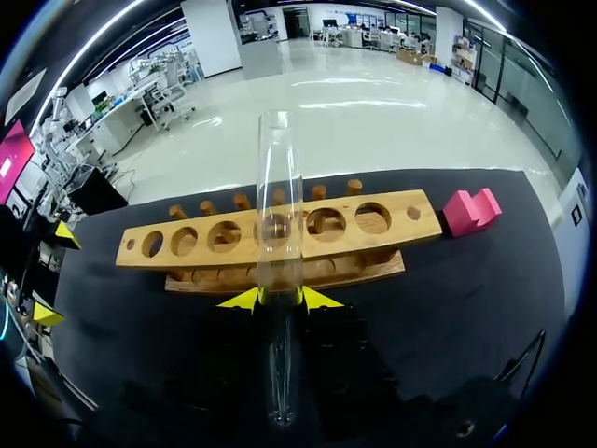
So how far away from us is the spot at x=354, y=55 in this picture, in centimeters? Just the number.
337.6

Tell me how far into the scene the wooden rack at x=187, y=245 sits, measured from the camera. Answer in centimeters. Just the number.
12.5

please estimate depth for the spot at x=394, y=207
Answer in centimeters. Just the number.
10.8

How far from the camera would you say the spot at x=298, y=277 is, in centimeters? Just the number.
9.3

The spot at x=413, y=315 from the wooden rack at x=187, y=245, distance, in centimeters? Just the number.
19.9

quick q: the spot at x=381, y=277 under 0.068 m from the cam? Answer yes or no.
no

